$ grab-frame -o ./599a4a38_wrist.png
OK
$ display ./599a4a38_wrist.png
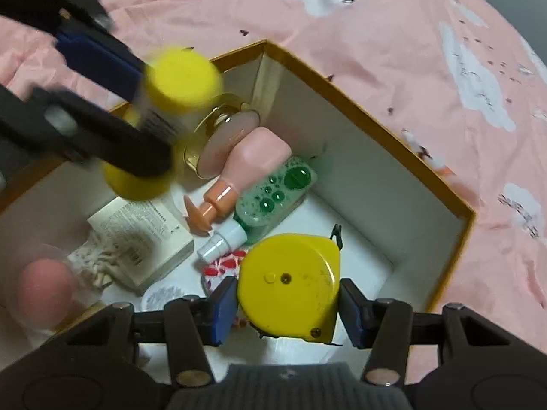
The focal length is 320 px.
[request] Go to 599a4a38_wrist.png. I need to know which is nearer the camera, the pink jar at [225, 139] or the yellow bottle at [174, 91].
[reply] The yellow bottle.
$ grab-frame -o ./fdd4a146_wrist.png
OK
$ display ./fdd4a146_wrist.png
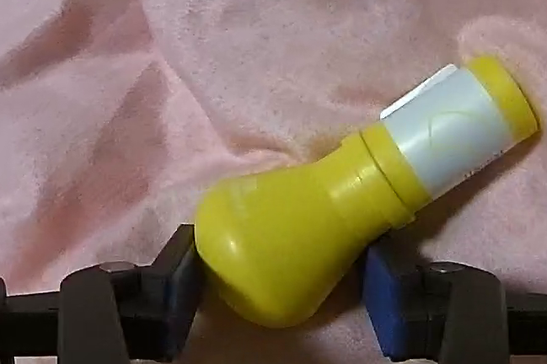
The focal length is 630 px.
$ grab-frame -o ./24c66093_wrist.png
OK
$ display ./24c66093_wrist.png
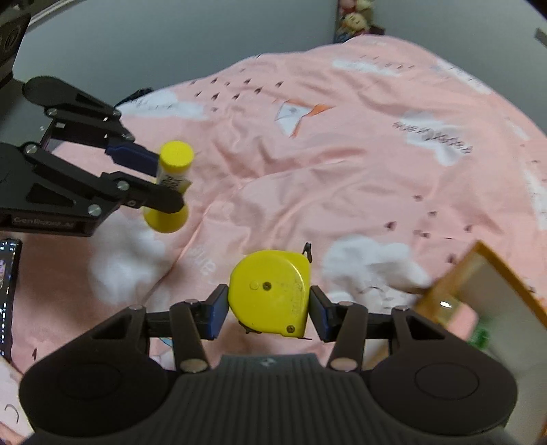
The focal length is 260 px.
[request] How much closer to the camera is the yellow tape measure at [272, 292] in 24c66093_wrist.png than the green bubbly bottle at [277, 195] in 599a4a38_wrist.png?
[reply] 124 mm.
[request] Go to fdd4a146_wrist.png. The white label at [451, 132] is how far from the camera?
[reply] 126 mm.
